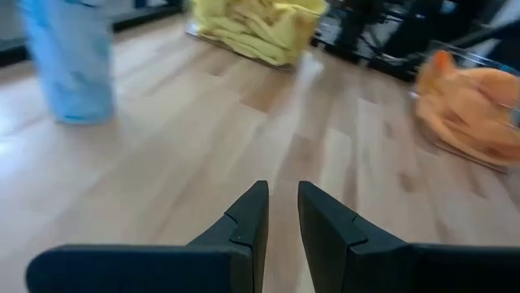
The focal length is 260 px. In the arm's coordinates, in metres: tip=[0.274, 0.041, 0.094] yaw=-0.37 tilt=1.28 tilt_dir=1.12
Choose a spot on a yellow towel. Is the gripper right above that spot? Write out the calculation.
Yellow towel: at (266, 28)
Going straight down, the gripper lands: below the picture
Gap right in the picture ≈ 0.004 m
Gap up in the picture ≈ 0.405 m
Picture right, in the arm's axes = (cos(yaw), sin(yaw)) = (cos(-0.37), sin(-0.37)) = (0.932, -0.362)
Picture up, in the arm's axes = (-sin(yaw), cos(yaw)) = (0.362, 0.932)
Move = gap right × picture right + gap up × picture up = 0.004 × (0.932, -0.362) + 0.405 × (0.362, 0.932) = (0.150, 0.376) m
Target = tip + move = (0.274, 0.041) + (0.150, 0.376) = (0.424, 0.417) m
Distance to move = √(0.150² + 0.376²) = 0.405 m
Lined up (within 0.02 m)? 0.405 ≥ 0.02, so no
